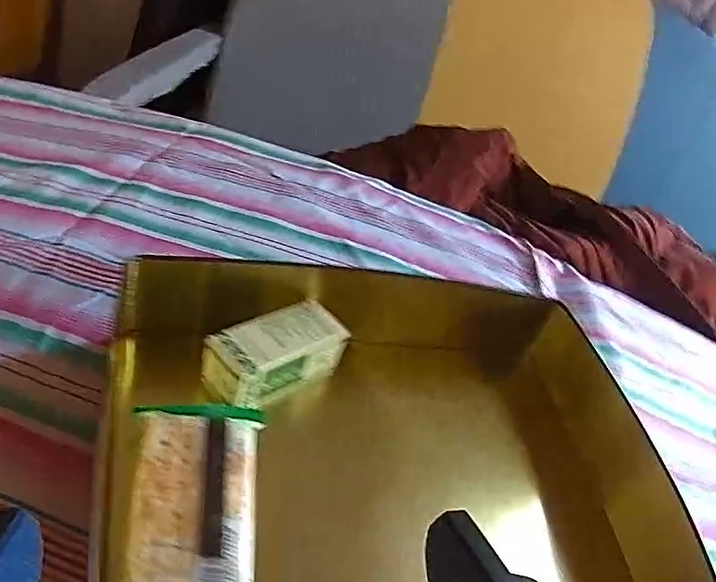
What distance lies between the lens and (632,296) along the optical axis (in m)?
0.634

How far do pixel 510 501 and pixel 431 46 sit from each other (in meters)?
0.856

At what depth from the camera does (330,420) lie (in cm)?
29.6

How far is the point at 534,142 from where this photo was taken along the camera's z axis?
99.7 centimetres

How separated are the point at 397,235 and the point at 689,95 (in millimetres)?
861

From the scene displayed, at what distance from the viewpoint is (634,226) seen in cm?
67.1

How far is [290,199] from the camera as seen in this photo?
476 mm

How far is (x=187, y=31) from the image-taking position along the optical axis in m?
1.017

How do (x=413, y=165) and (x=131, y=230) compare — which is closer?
(x=131, y=230)

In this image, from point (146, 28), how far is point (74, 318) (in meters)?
0.946

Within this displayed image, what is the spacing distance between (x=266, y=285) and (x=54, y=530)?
0.170 metres

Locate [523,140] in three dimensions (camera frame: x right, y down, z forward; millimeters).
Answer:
(312, -275, 998)

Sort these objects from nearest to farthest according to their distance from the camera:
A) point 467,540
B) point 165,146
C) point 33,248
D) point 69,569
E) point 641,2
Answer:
point 467,540 → point 69,569 → point 33,248 → point 165,146 → point 641,2

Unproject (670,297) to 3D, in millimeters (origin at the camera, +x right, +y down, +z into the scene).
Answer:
(388, -2, 627)

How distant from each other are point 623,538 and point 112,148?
49.9cm

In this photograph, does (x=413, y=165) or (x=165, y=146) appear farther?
(x=413, y=165)

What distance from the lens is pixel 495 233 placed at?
0.548m

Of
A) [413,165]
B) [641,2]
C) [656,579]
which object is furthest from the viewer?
[641,2]

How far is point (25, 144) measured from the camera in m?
0.442

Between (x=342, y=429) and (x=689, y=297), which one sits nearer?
(x=342, y=429)

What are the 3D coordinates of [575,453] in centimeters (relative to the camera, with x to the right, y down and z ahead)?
(14.2, 9.7, 33.4)

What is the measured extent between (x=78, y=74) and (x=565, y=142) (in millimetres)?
1134

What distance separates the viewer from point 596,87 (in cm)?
95.2
